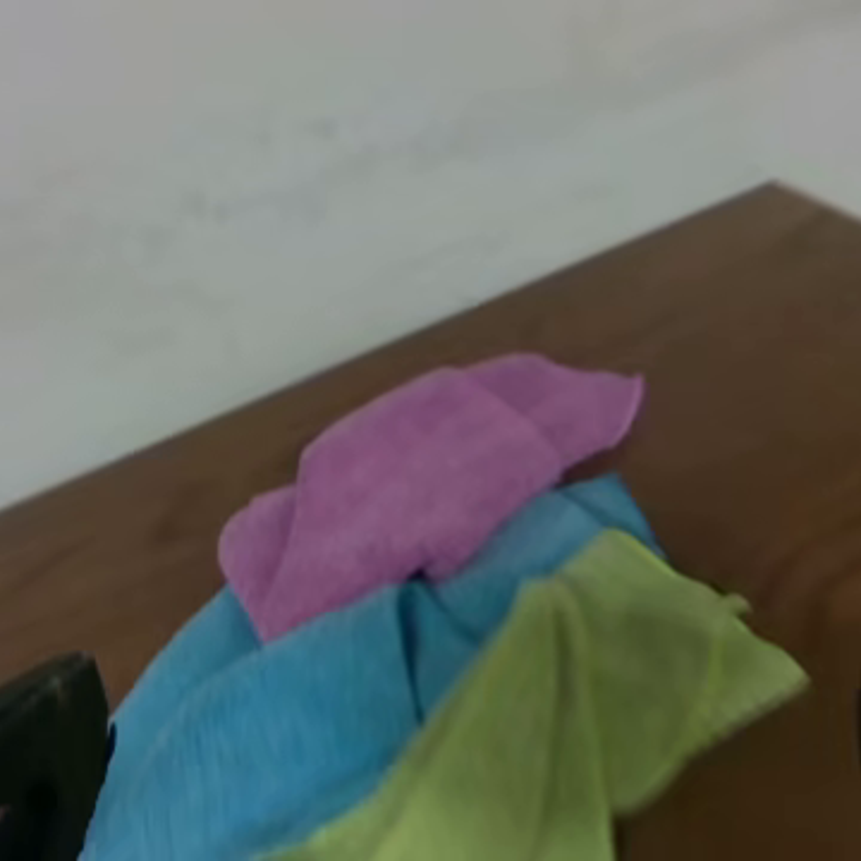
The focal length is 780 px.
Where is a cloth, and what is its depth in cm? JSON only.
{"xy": [417, 474], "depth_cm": 41.3}
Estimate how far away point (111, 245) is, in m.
0.476
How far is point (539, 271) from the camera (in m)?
0.613
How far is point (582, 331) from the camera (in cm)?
55.2
